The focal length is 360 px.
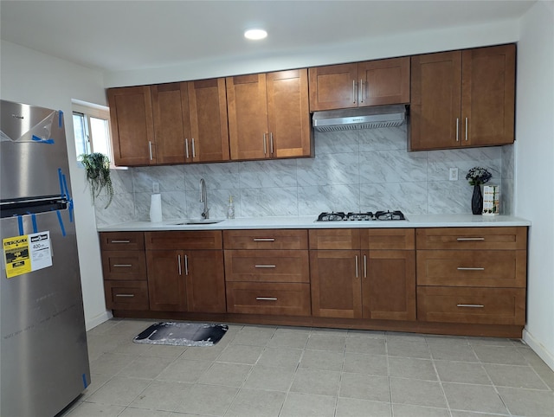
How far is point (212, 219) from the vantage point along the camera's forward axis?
364cm

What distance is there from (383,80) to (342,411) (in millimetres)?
2366

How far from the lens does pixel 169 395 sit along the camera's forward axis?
2.14 meters

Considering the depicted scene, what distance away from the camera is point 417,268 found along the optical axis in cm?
273

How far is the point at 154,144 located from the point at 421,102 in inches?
93.5

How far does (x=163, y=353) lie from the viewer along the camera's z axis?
2682mm

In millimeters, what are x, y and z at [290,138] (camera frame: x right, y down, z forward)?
(116, -602, 3090)

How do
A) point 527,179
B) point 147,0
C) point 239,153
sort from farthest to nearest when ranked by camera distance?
1. point 239,153
2. point 527,179
3. point 147,0

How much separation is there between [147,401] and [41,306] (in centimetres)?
82

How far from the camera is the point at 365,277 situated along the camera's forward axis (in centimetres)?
282

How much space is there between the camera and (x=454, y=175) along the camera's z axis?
3121 millimetres

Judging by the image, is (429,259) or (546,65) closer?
(546,65)

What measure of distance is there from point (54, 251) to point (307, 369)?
1.68 meters

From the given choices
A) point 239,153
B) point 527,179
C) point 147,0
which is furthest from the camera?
point 239,153

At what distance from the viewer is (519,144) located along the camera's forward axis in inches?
105

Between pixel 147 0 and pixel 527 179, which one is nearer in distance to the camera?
pixel 147 0

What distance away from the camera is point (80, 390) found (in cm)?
207

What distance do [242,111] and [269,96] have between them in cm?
27

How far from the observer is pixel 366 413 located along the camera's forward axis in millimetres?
1899

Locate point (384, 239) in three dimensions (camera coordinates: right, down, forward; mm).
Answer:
(831, 237, 2758)

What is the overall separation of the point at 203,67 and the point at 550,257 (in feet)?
9.78

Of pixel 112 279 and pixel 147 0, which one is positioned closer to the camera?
pixel 147 0

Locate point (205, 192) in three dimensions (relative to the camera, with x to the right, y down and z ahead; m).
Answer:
(-0.72, -0.16, 3.62)
